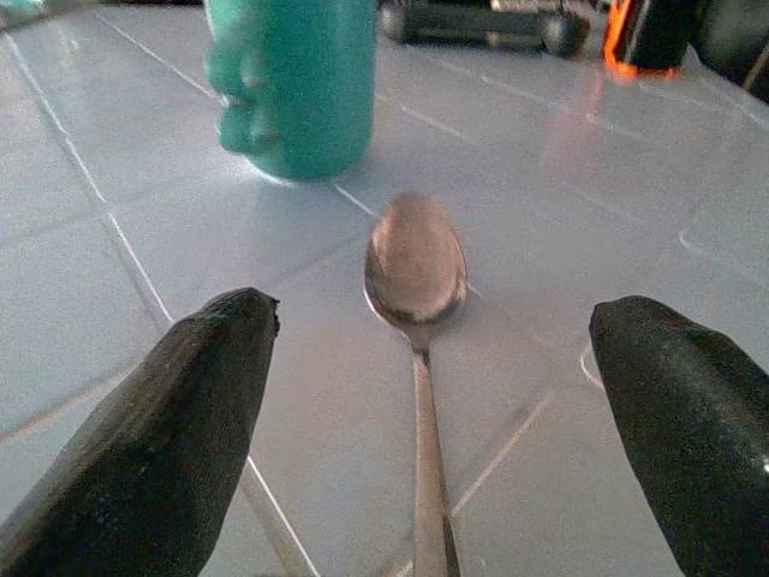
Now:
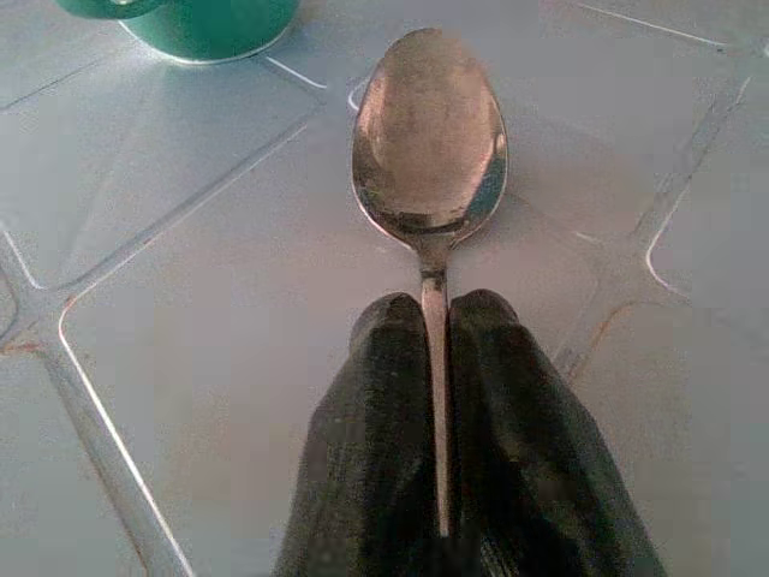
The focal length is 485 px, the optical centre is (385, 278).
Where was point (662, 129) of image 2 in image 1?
[603, 278]
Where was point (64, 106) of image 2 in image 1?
[187, 199]
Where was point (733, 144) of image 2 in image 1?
[648, 295]
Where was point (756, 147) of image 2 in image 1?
[662, 299]
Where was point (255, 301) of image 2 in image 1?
[320, 351]
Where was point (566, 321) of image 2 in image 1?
[523, 391]
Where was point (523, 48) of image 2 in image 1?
[516, 208]
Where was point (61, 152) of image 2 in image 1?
[185, 232]
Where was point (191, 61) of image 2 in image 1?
[282, 180]
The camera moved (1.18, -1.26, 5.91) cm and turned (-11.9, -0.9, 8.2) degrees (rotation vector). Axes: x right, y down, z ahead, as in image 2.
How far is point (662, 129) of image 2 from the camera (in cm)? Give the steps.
Match in image 1: (603, 278)
Lens distortion: small
With the camera's turn undone = (603, 278) rotated by (11.9, 0.9, -8.2) degrees = (609, 143)
Parallax in x = 609 - 662 = -53 px
Pixels from centre = 609 - 385 = 224 px
Depth = (focal length * move right - pixels from centre * move ahead) / parallax = (485 * 1.18 - 224 * 5.91) / (-53) = (572.3 - 1323.84) / (-53) = -751.54 / (-53) = 14.2 cm
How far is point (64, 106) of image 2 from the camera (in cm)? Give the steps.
Match in image 1: (187, 199)
Lens distortion: small
With the camera's turn undone = (187, 199) rotated by (11.9, 0.9, -8.2) degrees = (169, 122)
Parallax in x = 169 - 64 = 105 px
Pixels from centre = 169 - 385 = -216 px
Depth = (focal length * move right - pixels from centre * move ahead) / parallax = (485 * 1.18 - (-216) * 5.91) / 105 = (572.3 - (-1276.56)) / 105 = 1848.86 / 105 = 17.6 cm
